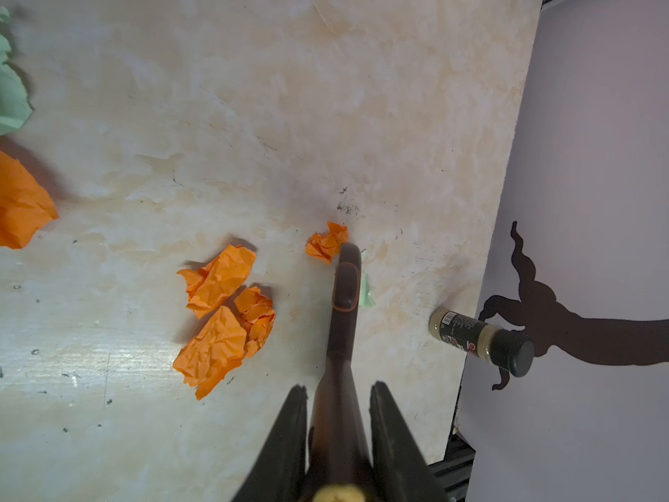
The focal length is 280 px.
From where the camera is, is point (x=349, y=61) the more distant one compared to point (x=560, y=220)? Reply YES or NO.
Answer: NO.
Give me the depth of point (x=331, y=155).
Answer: 26.1 centimeters.
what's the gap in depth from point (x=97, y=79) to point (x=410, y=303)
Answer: 17.1 centimeters.
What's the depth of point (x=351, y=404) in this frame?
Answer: 8.3 centimeters.
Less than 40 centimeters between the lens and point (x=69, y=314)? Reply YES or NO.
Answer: YES.
